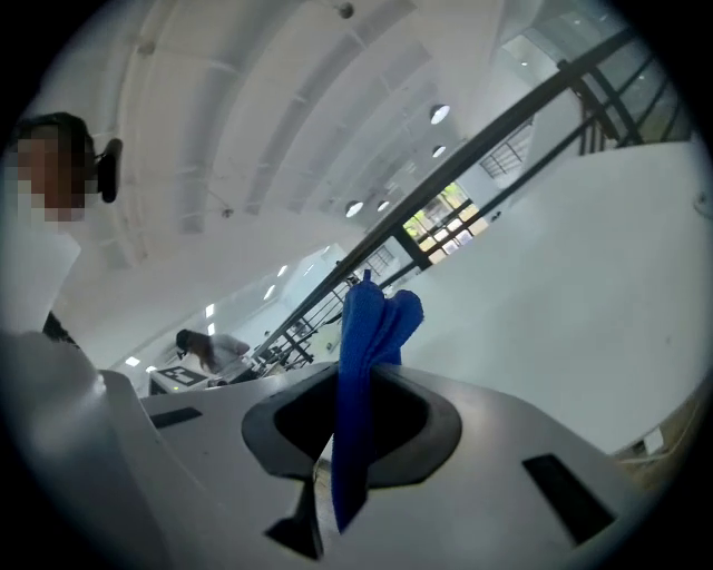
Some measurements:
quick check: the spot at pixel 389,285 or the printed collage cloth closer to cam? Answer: This photo doesn't show any printed collage cloth.
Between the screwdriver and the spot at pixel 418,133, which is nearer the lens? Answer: I don't see any screwdriver in this image.
